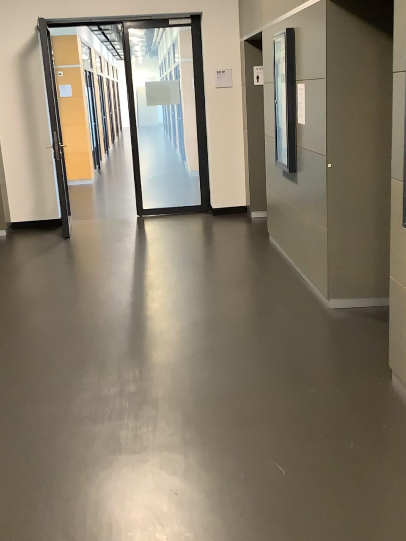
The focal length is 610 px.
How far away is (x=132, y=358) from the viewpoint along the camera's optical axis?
147 inches

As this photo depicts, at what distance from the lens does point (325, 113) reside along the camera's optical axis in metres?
4.02

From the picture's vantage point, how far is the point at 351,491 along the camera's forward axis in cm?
248

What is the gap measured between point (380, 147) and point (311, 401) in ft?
6.13

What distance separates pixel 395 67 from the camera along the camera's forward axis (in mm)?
2657

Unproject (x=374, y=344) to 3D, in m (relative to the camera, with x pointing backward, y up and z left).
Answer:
(-3.78, -0.44, -1.04)

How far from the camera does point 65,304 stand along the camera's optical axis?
15.5 feet

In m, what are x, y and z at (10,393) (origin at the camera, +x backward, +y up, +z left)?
(-3.39, -0.67, 1.04)

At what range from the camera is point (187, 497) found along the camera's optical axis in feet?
8.18

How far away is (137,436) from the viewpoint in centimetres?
292

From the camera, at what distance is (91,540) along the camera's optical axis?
7.53 feet

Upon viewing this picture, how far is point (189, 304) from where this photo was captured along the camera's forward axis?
4.62 metres

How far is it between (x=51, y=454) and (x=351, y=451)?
133 centimetres

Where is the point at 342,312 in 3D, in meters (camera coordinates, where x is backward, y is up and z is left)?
(-4.31, -0.29, -0.97)

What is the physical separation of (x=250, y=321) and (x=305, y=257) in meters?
0.87

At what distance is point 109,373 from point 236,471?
1.18 m

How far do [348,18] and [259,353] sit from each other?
2181 mm
